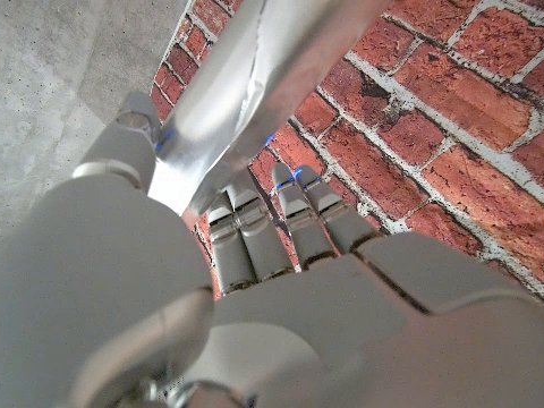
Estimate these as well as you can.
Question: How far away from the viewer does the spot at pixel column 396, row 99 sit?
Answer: 437 millimetres

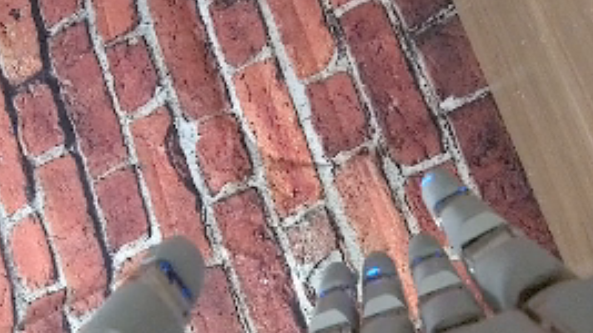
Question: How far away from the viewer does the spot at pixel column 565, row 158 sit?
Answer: 399 millimetres

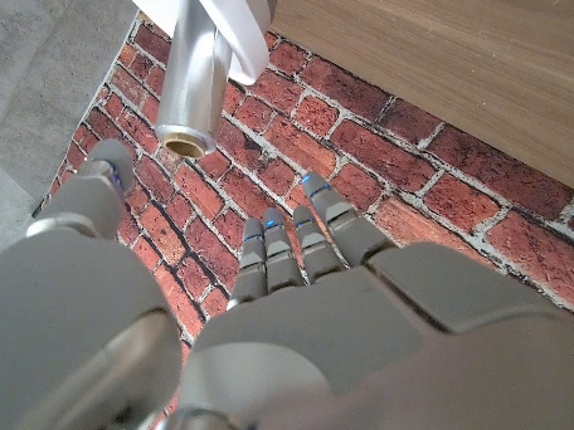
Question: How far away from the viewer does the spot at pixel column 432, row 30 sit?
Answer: 377 millimetres

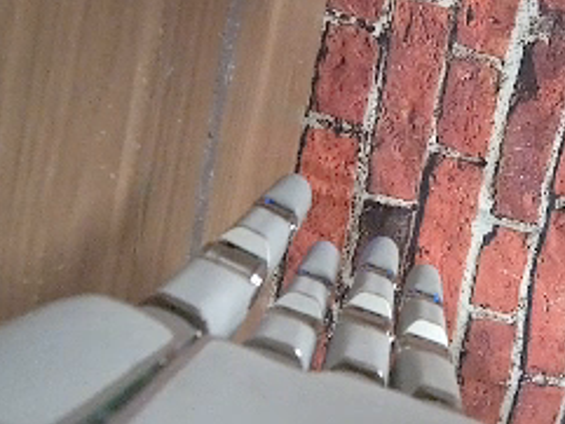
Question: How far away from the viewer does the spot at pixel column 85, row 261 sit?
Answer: 198 millimetres

